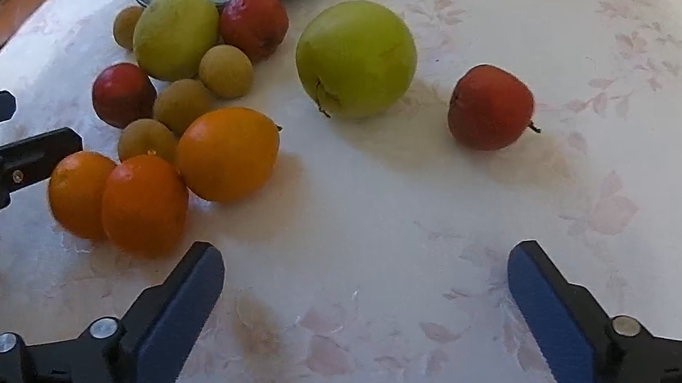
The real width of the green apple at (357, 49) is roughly 2 inches.
